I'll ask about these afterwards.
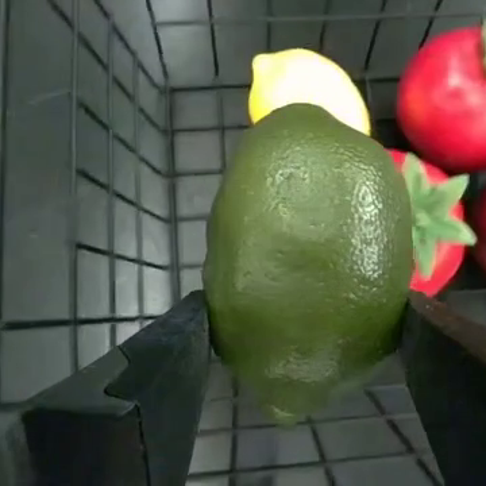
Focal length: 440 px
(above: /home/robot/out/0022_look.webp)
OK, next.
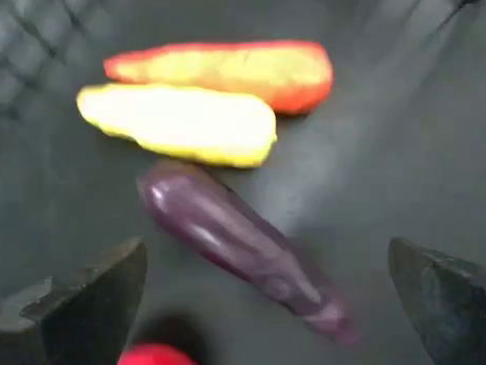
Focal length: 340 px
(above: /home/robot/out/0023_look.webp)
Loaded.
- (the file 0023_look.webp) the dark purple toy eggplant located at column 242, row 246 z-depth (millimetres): 181
